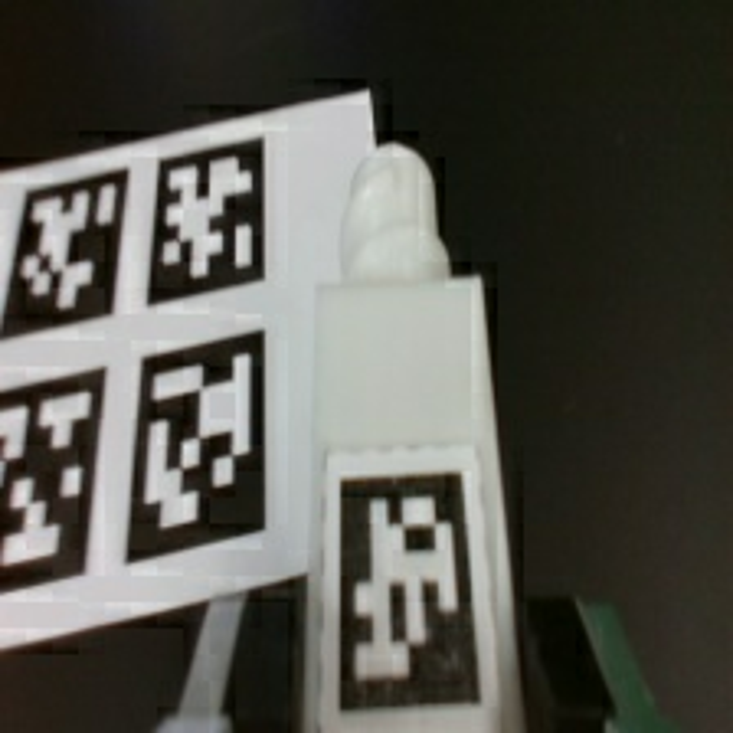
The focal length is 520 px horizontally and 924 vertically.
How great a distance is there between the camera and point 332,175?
22.4 cm

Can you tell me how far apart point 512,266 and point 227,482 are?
11.6 centimetres

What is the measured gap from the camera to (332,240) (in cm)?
21.2

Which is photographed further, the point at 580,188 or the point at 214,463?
the point at 580,188

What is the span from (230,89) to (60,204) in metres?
0.080

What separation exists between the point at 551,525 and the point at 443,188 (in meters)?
0.091

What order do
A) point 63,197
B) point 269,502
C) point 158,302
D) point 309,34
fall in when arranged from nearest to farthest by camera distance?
1. point 269,502
2. point 158,302
3. point 63,197
4. point 309,34

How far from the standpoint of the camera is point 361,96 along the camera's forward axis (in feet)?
0.782

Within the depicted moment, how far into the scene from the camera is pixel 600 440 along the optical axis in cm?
17.5

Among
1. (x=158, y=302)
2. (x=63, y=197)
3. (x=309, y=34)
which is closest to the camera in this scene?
(x=158, y=302)

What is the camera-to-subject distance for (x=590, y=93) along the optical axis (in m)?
0.228

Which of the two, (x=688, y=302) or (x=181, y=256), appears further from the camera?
(x=181, y=256)

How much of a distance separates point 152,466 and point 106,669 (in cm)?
4.0

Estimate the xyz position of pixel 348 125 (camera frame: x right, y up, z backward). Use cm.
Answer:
(-1.1, 6.0, -23.3)

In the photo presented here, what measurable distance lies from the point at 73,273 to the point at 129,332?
0.111ft

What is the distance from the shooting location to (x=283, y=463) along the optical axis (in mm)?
181

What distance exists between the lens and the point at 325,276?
0.206 m

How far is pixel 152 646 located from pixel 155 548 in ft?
0.062

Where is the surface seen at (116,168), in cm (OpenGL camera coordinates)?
(-11.5, 4.9, -23.3)

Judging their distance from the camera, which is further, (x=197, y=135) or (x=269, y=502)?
(x=197, y=135)

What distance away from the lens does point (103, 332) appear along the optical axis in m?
0.204

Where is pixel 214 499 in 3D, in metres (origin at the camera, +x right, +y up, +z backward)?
(-0.054, -0.027, -0.178)

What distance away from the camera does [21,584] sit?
6.78 inches
